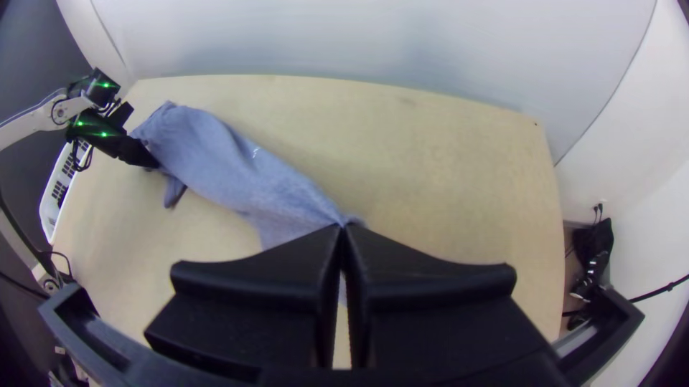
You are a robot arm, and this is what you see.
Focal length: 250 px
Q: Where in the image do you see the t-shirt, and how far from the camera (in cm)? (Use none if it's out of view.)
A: column 237, row 168, 34.6 centimeters
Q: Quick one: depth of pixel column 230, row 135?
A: 37.3 centimeters.
